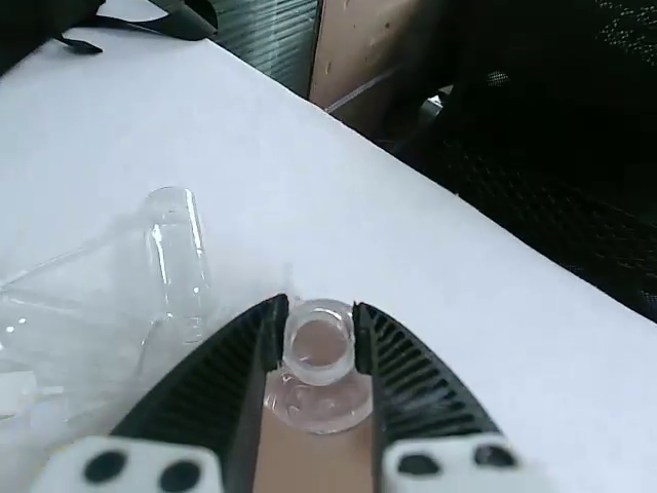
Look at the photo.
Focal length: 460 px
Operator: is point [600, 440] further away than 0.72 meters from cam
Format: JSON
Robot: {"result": false}
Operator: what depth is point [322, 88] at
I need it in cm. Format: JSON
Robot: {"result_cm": 100.1}
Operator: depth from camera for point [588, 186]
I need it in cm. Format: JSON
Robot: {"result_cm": 45.1}
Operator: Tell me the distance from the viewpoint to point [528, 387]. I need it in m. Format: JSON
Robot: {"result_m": 0.315}
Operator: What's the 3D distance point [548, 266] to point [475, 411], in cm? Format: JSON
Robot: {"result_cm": 33.0}
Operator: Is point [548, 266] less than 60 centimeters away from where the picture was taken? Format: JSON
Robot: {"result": true}
